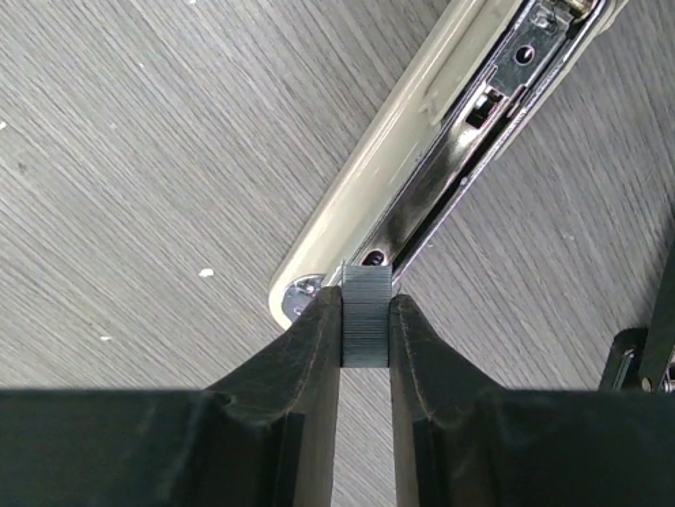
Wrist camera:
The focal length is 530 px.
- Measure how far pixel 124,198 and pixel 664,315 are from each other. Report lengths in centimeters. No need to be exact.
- About 19 cm
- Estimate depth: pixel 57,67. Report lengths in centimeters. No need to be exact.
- About 16 cm
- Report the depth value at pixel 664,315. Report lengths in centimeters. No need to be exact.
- About 18 cm
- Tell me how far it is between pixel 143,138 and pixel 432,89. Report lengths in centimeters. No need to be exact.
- About 9 cm
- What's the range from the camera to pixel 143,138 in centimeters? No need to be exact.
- About 17 cm
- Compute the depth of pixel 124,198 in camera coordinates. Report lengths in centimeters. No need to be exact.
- About 19 cm
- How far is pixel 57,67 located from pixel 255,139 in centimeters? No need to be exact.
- About 6 cm
